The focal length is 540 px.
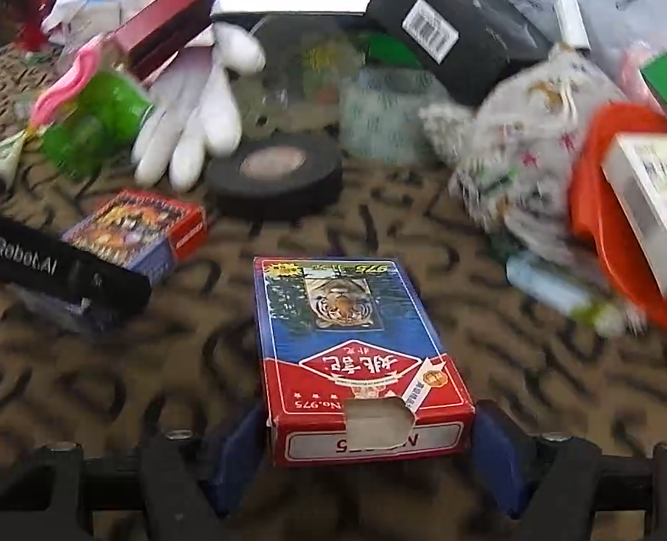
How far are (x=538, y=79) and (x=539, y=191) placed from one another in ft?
0.190

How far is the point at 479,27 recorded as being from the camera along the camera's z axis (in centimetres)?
26.9

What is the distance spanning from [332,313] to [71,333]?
0.447 feet

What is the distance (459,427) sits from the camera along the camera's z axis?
12.5 centimetres

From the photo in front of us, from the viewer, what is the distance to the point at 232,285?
24.1 centimetres

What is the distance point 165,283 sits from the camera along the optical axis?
0.796 feet

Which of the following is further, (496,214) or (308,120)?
(308,120)

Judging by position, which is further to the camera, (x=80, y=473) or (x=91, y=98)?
(x=91, y=98)

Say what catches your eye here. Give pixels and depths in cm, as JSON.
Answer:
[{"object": "tiger card box", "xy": [360, 354], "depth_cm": 13.9}, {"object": "dragon card box", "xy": [138, 231], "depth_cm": 24.3}]

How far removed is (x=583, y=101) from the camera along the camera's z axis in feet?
0.722

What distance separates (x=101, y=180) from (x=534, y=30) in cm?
29.4

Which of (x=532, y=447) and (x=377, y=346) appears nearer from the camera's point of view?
(x=532, y=447)

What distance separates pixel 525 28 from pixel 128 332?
277mm

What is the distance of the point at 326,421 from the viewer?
119 millimetres

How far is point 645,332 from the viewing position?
0.206 m

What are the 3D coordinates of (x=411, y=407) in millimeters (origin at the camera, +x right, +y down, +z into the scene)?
(18, 33, 124)

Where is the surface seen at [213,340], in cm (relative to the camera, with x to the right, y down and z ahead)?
(-4.9, 2.8, 21.5)

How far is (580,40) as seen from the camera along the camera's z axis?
294mm
